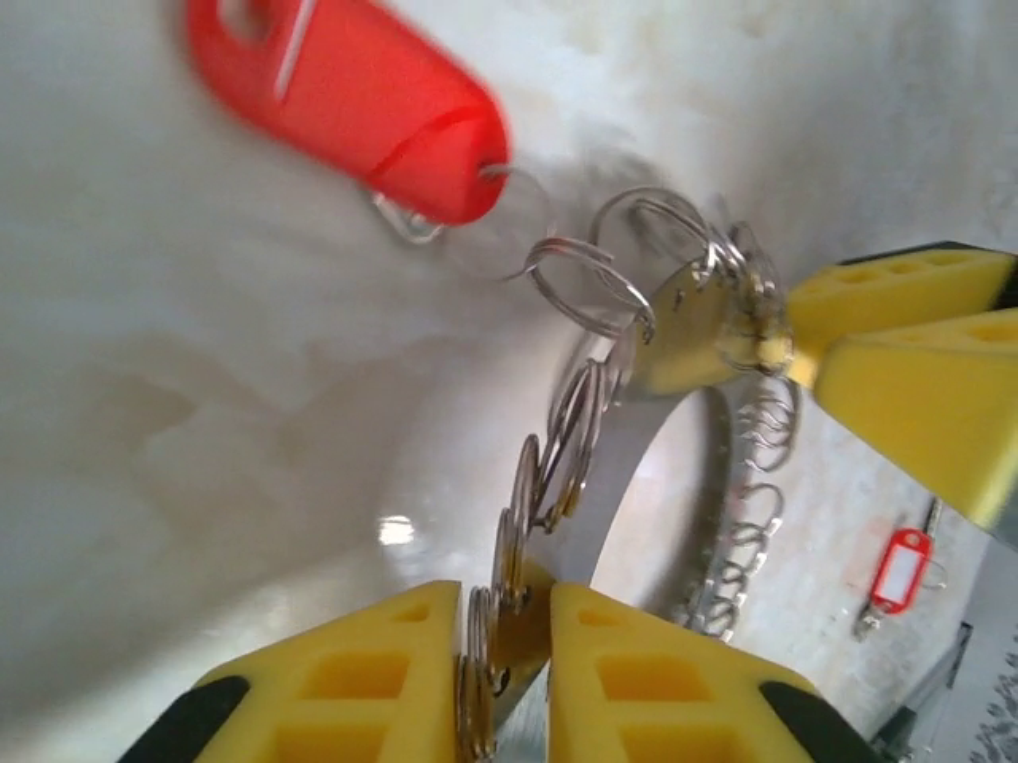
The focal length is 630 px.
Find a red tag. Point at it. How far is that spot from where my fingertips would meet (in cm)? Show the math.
Where the fingertips would meet: pixel (503, 615), depth ≈ 9.4 cm
Red tag: pixel (910, 549), depth ≈ 34.1 cm
Forward = object depth - fingertip depth = 34.1 - 9.4 = 24.7 cm
Right of the fingertips ≈ 22.7 cm
Down from the fingertips ≈ 5.5 cm
Straight-line distance = √(forward² + right² + down²) = √(24.7² + 22.7² + 5.5²) = 34.0 cm
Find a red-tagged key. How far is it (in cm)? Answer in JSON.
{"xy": [341, 80], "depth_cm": 7.9}
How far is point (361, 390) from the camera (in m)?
0.098
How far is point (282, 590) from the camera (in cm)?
9.8
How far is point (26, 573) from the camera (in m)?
0.074
